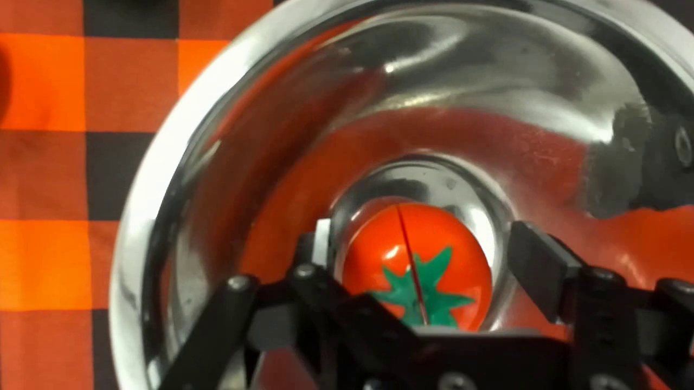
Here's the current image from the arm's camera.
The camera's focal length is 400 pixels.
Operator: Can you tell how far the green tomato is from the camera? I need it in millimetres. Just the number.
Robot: Green tomato not found
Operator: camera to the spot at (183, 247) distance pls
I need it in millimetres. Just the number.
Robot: 124
